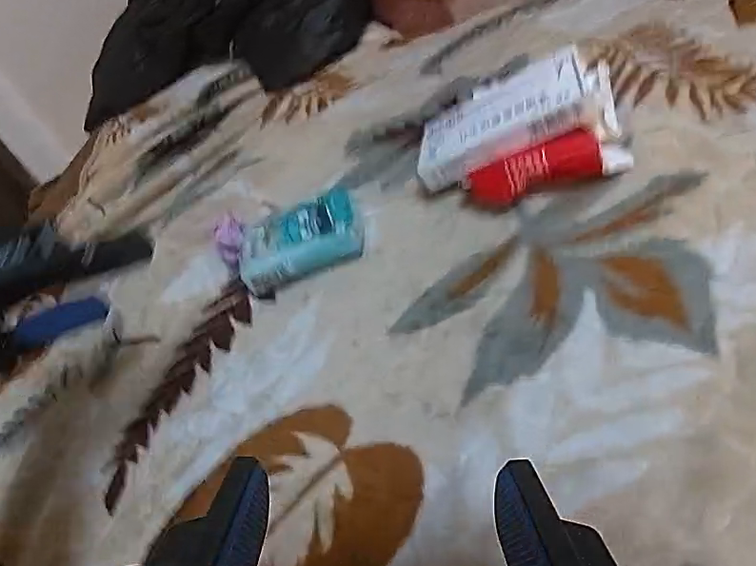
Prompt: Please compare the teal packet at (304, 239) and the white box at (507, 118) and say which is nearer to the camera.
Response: The white box.

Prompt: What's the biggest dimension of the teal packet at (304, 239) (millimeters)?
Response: 76 mm.

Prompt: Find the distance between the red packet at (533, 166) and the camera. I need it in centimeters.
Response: 27.4 cm.

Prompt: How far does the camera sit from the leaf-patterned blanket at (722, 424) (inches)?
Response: 6.6 in.

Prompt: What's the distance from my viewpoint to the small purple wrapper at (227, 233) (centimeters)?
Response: 36.5 cm.

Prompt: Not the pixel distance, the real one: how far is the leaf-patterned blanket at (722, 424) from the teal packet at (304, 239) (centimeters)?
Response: 24.0 cm.

